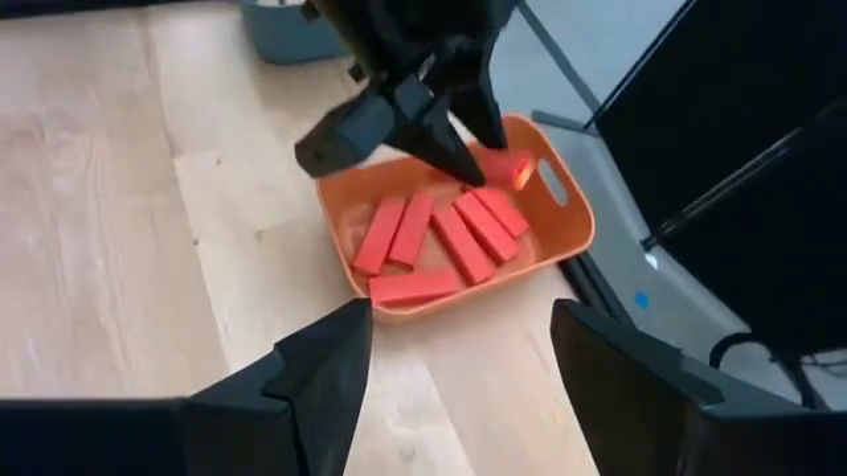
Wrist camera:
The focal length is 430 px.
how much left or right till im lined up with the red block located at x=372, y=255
Close to 57 millimeters left.
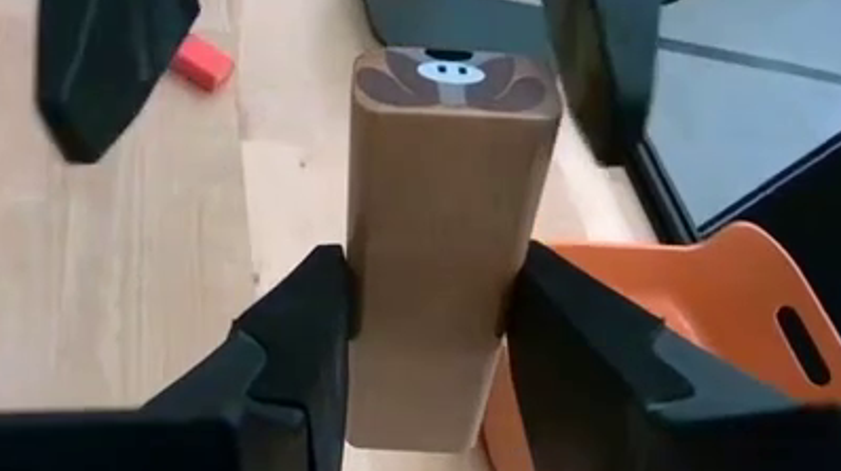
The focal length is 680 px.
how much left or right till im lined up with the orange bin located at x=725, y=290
Close to 218 millimeters right.
